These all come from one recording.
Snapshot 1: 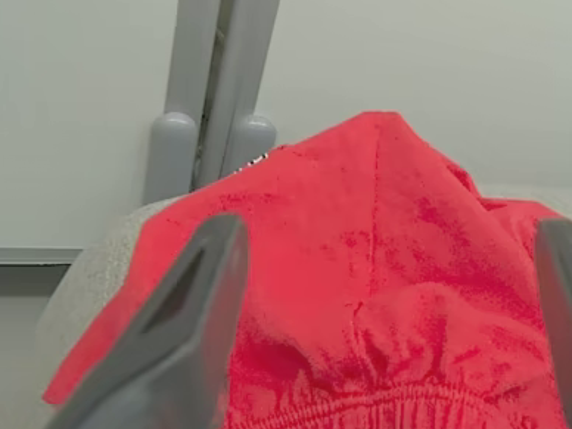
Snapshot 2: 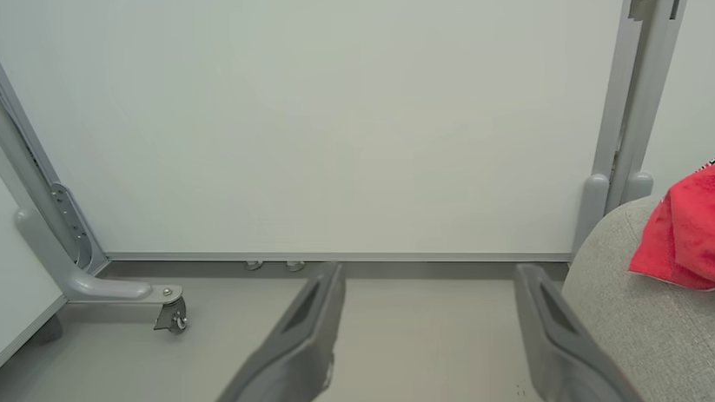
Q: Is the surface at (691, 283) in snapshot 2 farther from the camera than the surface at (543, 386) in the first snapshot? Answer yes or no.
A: Yes.
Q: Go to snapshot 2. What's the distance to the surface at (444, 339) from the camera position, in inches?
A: 27.4in.
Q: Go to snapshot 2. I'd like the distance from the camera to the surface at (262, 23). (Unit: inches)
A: 25.8in.
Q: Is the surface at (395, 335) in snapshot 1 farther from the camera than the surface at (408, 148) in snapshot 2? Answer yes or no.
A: No.
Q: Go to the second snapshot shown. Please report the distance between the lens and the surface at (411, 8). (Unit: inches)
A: 23.9in.
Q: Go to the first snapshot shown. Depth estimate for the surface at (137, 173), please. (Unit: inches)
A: 26.7in.
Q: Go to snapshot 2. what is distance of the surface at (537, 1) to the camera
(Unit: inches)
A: 22.4in.
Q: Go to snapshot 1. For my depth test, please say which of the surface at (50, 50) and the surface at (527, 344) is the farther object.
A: The surface at (50, 50).
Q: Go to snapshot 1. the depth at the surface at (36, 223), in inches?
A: 27.2in.
